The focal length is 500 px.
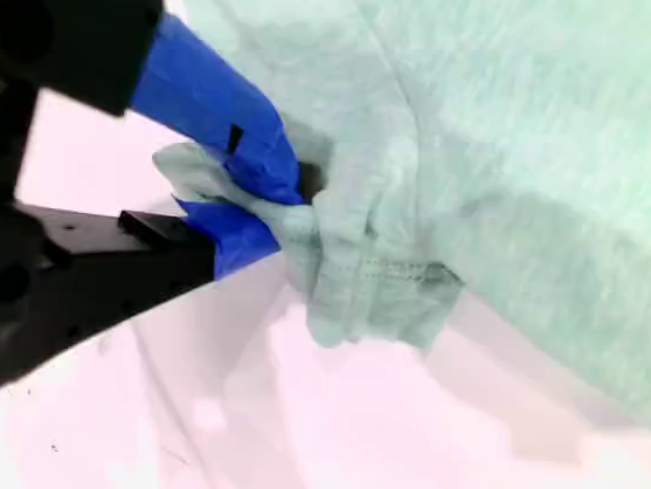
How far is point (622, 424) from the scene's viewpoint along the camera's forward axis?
0.284 feet

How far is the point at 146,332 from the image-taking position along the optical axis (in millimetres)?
157

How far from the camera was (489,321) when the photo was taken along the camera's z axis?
9.6 centimetres

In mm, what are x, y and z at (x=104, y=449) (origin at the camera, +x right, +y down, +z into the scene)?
(-77, 79, 183)

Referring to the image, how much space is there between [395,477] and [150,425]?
8.7 cm

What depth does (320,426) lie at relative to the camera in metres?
0.127

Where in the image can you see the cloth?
[345,266]

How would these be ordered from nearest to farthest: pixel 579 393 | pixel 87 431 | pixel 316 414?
pixel 579 393 < pixel 316 414 < pixel 87 431

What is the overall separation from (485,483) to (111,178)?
0.131 m

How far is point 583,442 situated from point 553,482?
12mm

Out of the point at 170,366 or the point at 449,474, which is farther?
the point at 170,366

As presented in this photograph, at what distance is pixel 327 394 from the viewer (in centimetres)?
12.3

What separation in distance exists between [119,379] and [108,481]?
4.7cm

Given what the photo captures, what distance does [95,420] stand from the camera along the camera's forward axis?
0.598 ft

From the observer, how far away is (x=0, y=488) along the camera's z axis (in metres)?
0.219

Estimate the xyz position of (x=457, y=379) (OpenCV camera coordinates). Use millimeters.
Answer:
(27, 31, 102)

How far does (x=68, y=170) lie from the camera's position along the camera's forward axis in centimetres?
16.3
